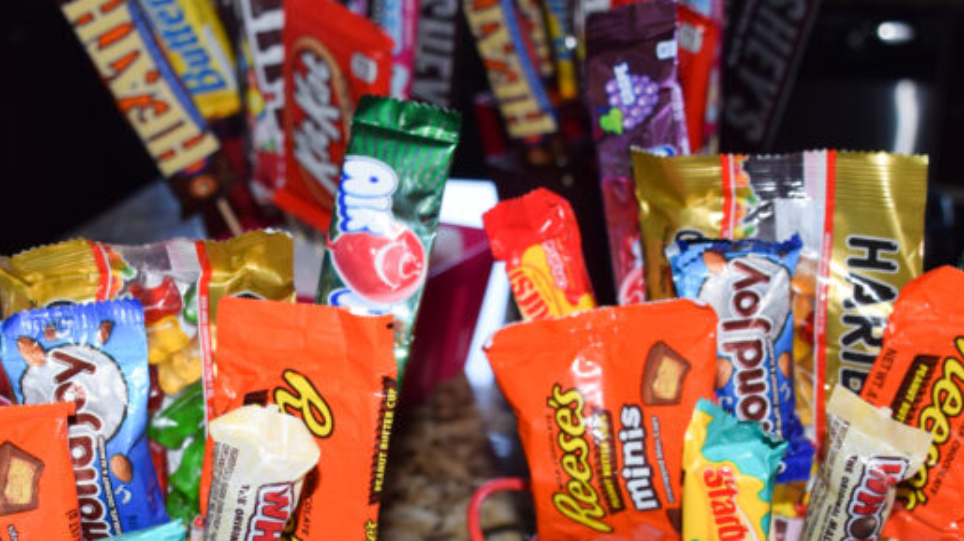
Q: Given the spot at pixel <244, 493> and the spot at pixel <878, 238>, return the one farther from the camera.
A: spot at pixel <878, 238>
Q: How far apart are the green candy wrapper at <388, 210> and the spot at pixel <317, 540> in real space, point to point? Measure in inches.
A: 5.2
Q: What's the depth to the spot at pixel <317, 540>? Measure in inches.
A: 26.8
Q: Please tell me the depth of the green candy wrapper at <388, 210> as seen from the camera. Measure in inches.
A: 26.7
